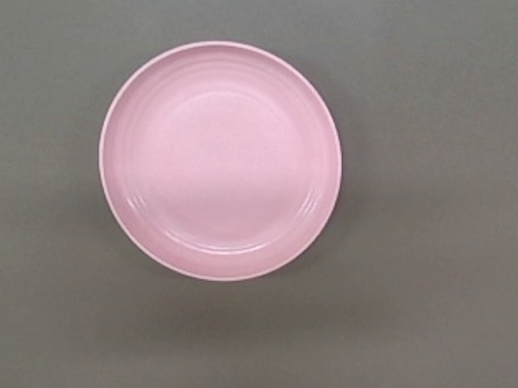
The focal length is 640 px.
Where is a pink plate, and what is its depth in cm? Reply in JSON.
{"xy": [221, 159], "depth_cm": 54.6}
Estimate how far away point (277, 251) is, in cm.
56.4
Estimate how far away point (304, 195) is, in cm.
55.4
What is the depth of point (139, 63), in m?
0.516
